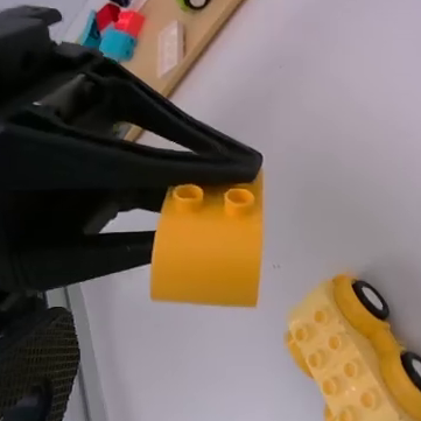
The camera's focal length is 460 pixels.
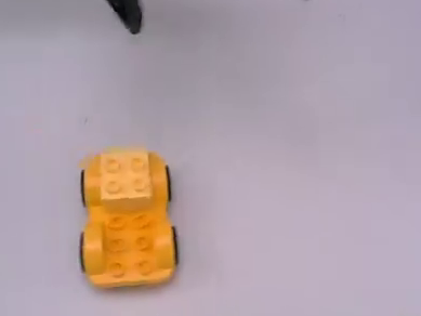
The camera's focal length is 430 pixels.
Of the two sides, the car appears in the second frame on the left.
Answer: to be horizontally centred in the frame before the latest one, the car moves left.
